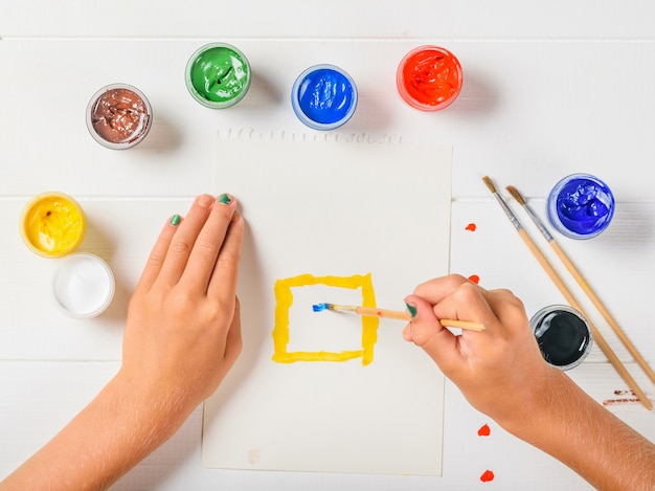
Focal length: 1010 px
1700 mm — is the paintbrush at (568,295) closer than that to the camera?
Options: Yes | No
Yes
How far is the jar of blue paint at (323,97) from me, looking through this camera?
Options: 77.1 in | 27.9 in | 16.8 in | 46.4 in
27.9 in
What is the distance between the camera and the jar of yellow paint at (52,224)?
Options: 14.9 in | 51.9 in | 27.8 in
27.8 in
